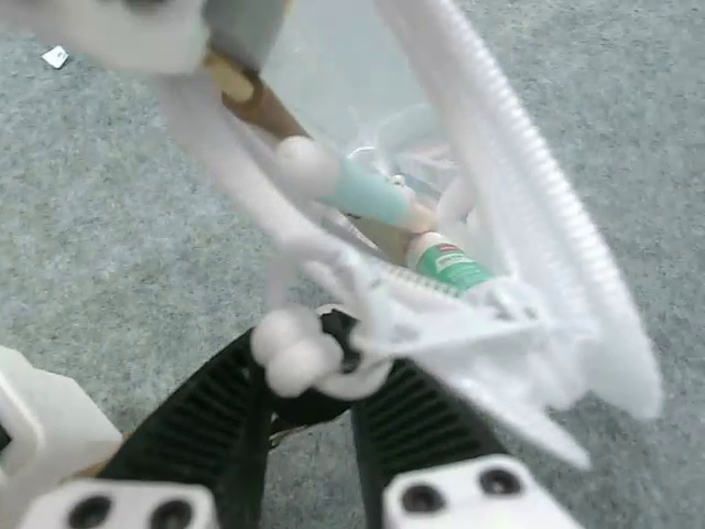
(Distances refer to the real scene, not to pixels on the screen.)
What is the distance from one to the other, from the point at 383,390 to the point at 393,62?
267 millimetres

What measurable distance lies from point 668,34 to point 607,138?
0.108 metres

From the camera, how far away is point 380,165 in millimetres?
296

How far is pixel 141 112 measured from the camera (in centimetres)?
30.5

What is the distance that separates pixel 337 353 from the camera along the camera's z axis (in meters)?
0.112

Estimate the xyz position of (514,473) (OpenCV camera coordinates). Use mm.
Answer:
(27, 34, 79)

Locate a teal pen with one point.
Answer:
(369, 193)

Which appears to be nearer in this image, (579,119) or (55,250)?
(55,250)

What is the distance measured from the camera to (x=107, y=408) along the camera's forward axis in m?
0.245

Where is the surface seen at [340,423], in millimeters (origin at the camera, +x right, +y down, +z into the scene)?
(-3, 81, 246)

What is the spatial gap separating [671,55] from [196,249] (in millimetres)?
340

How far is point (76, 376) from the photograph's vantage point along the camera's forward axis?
24.9cm

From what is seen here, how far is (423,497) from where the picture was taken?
0.078 m

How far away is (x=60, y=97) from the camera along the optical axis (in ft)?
1.001

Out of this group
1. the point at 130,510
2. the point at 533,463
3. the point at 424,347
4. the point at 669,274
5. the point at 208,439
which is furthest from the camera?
the point at 669,274

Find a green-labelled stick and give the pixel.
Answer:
[446,266]

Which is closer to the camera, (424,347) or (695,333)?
(424,347)

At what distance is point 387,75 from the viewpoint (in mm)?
319

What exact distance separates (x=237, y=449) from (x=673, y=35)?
1.333 feet
